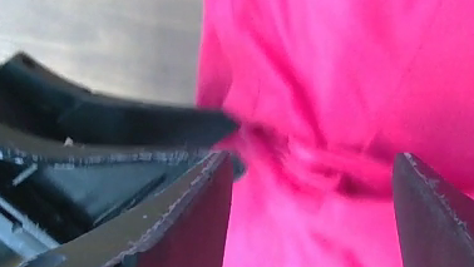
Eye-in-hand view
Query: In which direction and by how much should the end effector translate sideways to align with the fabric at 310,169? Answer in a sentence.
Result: Seen from the wrist camera, the fabric at 310,169 is offset from the fingertips by 0.5 centimeters right.
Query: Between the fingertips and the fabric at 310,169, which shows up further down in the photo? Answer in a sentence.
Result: The fingertips are further down in the photo.
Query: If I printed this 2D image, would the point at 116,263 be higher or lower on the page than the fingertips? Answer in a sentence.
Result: The point at 116,263 is lower in the 2D image.
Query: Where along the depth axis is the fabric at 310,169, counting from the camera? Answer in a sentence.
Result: The depth at the fabric at 310,169 is 23.4 centimeters.
